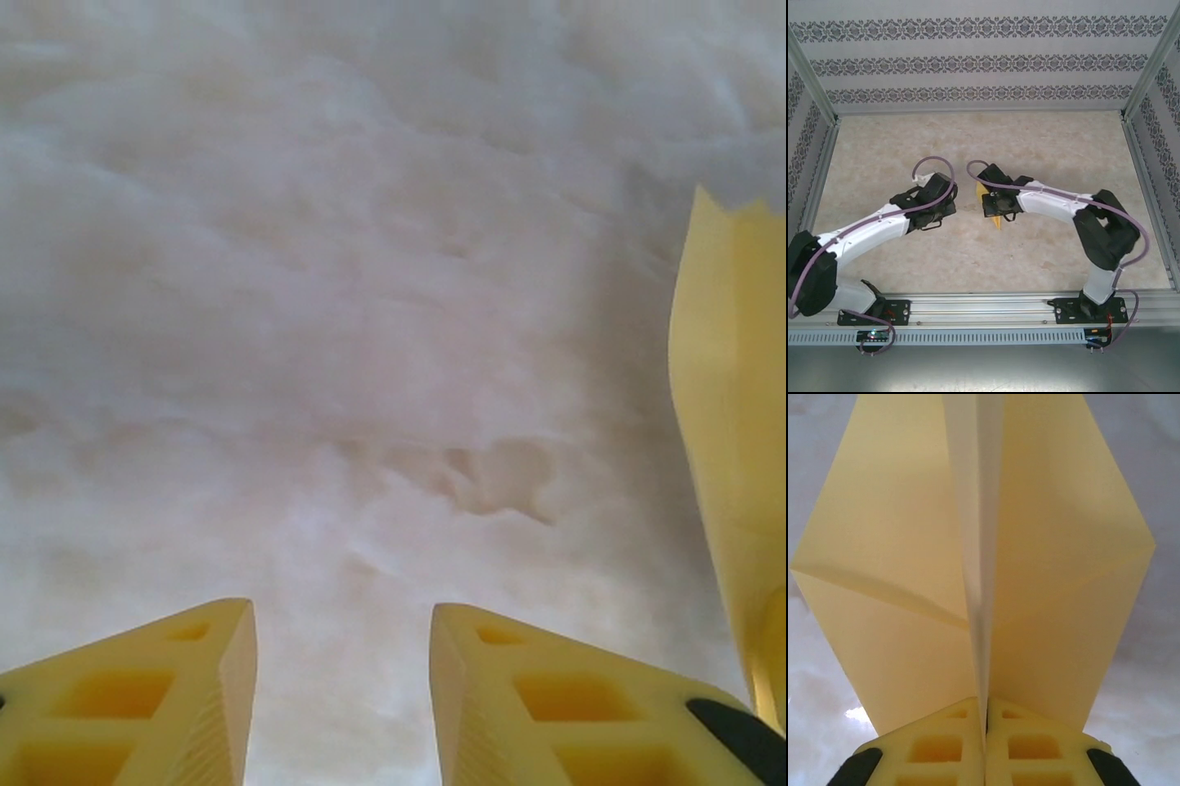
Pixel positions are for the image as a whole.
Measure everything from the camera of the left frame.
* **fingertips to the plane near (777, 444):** 17.9 cm
